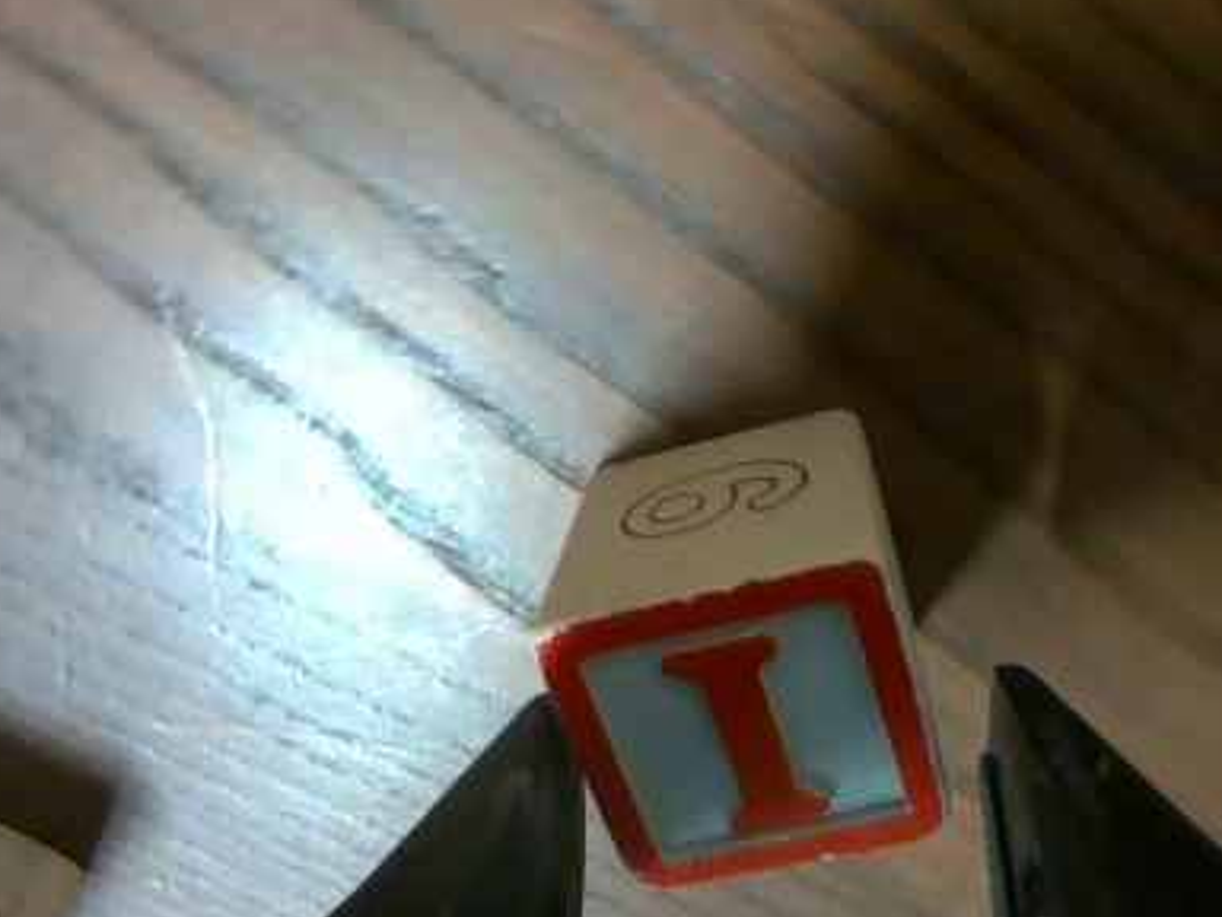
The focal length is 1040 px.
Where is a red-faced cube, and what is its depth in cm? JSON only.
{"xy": [723, 647], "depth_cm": 8.4}
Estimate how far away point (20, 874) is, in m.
0.129
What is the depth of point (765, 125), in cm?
9.8
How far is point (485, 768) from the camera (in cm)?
7.7
